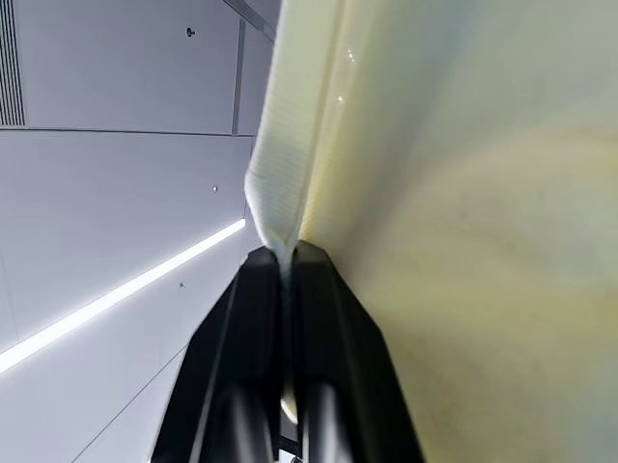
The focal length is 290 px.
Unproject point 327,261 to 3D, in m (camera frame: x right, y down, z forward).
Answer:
(0.005, 0.004, 0.074)

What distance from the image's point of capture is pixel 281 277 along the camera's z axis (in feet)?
0.245

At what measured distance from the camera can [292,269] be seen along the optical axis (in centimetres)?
7.5

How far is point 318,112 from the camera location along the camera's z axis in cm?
8.5

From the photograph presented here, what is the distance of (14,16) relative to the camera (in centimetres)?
74.6

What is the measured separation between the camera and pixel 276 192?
8.4 cm

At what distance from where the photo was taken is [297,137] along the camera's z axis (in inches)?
3.29

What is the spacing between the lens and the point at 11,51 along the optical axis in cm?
76.2

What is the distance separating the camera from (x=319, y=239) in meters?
0.092

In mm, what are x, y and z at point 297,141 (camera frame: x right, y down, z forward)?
(-3, -30, 84)

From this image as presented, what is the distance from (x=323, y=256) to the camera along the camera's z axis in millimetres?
75

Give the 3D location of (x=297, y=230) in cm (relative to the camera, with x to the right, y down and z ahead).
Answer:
(-0.3, -0.5, 8.5)
